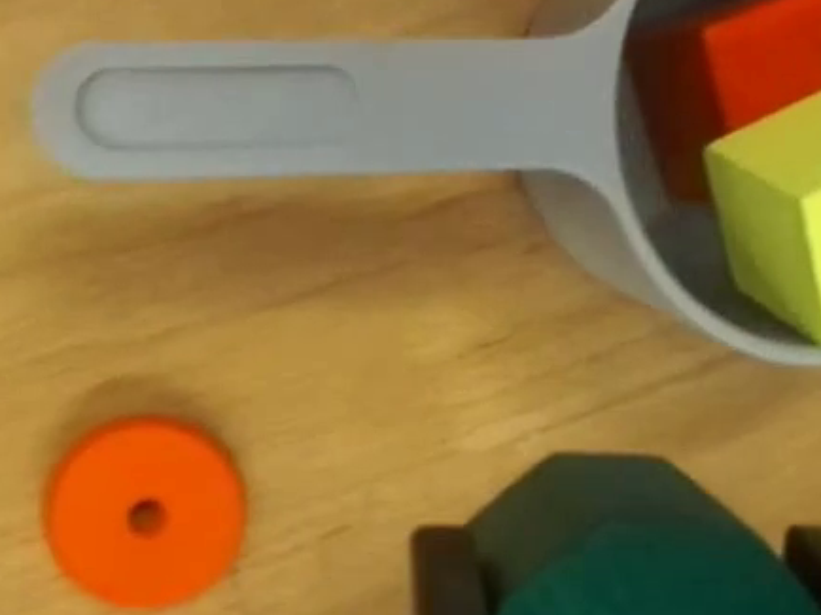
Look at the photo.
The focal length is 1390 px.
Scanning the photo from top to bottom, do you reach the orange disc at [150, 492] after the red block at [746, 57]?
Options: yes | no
yes

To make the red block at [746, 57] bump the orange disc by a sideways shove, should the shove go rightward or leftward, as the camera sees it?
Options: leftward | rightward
leftward

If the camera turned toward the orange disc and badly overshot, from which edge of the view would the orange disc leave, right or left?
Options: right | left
right

